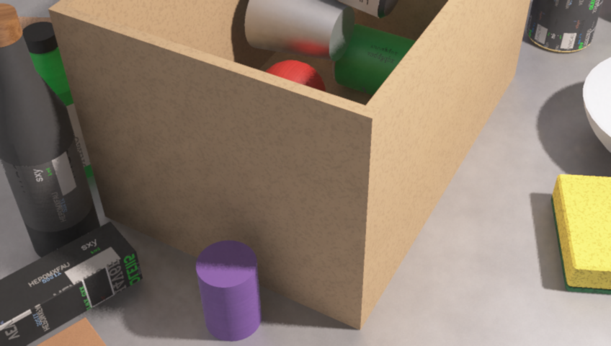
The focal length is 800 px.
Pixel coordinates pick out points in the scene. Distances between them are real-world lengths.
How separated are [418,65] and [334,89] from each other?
1.074ft

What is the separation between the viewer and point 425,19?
0.88m

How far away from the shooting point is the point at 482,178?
2.495ft

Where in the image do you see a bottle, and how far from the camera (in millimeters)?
(39,148), 605 millimeters

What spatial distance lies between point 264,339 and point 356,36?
337mm

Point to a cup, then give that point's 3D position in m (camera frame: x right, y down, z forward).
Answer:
[300, 27], at (-0.004, -0.140, 0.769)

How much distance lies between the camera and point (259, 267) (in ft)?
2.15

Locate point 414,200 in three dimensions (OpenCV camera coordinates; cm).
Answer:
(8.9, 2.2, 65.4)

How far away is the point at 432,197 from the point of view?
0.71 meters

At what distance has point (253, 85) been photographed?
0.52 metres

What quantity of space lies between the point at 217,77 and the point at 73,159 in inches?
6.80

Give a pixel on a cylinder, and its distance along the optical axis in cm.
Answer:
[229,290], 58.7 cm

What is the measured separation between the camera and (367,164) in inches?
20.21

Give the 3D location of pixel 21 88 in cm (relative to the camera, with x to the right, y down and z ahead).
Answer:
(-20.6, -6.2, 58.2)

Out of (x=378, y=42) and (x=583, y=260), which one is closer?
(x=583, y=260)

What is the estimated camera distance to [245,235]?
635 millimetres

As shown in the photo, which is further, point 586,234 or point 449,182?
point 449,182

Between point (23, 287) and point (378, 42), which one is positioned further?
point (378, 42)

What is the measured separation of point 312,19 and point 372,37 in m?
0.08

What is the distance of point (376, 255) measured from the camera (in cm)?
60.4
